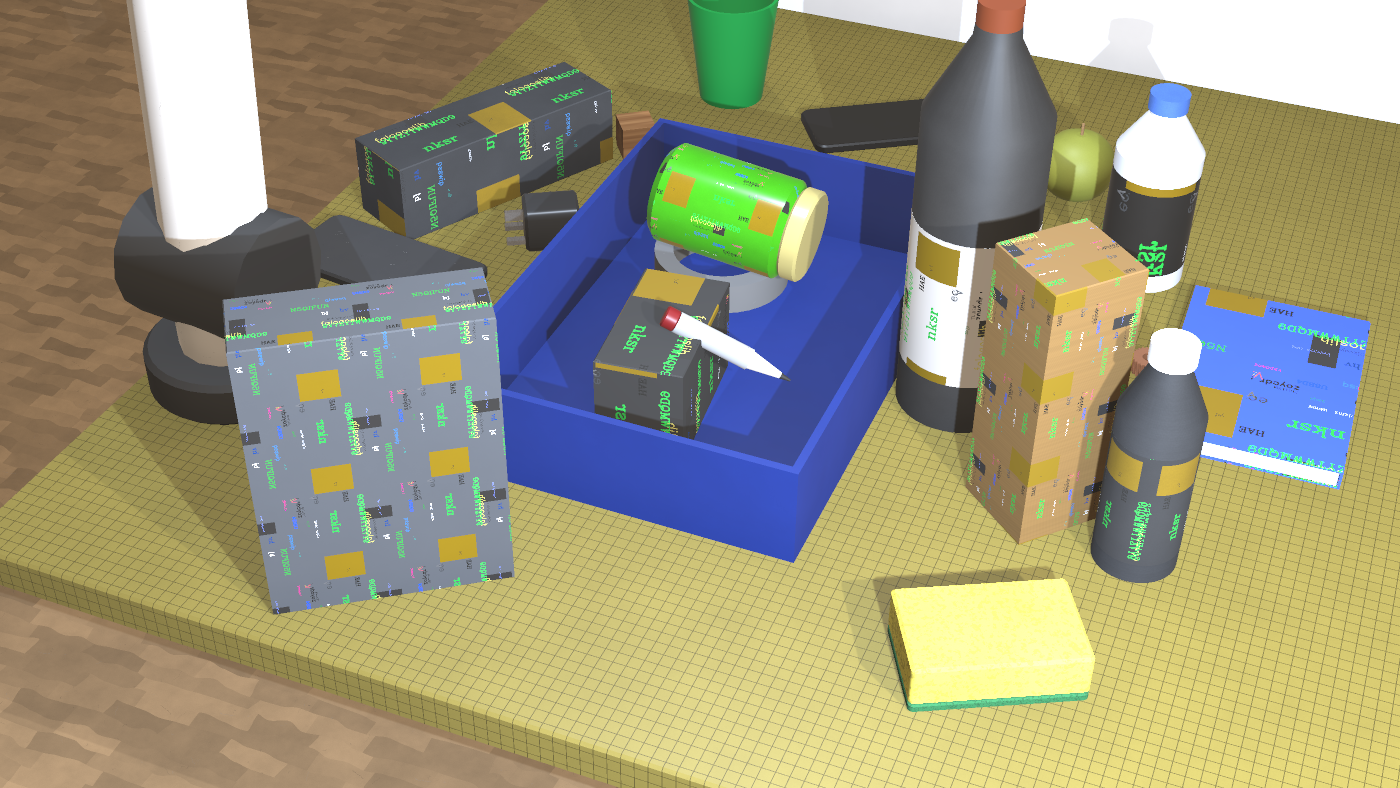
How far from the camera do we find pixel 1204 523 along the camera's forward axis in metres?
1.24

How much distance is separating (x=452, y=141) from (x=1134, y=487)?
0.64 meters

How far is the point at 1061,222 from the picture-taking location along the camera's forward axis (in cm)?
153.8

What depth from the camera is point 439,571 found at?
1176 mm

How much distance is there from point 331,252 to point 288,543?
0.40m

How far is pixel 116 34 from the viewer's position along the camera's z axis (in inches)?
149.19

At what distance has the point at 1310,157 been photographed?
1.62 m

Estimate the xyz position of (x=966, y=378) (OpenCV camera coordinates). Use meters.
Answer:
(0.184, -0.011, 1.287)

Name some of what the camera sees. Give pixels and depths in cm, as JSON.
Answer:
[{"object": "bottle", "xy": [1156, 186], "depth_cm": 139.9}, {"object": "marker", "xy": [718, 342], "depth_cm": 127.1}]

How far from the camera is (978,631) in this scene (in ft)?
3.64

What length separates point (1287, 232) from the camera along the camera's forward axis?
152.9 cm

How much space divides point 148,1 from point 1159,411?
2.203 ft

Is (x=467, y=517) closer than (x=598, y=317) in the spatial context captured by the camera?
Yes

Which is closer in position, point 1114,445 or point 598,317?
point 1114,445

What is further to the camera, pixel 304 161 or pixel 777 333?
pixel 304 161

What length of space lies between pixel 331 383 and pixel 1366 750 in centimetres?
63.7

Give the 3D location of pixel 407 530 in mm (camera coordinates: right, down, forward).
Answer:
(-181, 84, 1150)

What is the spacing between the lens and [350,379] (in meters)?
1.07
